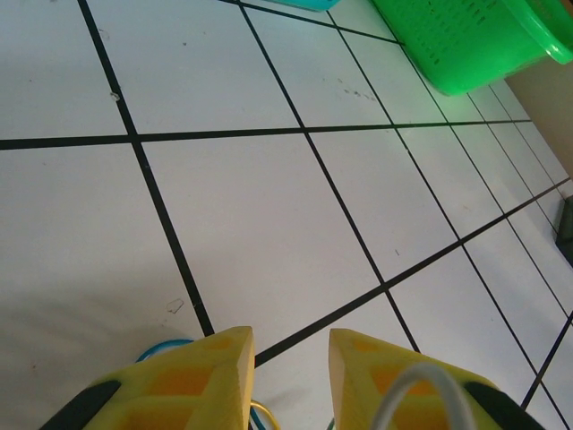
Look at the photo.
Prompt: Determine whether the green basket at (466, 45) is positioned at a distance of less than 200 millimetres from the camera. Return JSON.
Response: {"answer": false}

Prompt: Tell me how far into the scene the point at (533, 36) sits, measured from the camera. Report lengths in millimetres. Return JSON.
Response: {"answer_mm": 269}

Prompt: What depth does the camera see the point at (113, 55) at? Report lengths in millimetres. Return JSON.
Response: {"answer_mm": 157}

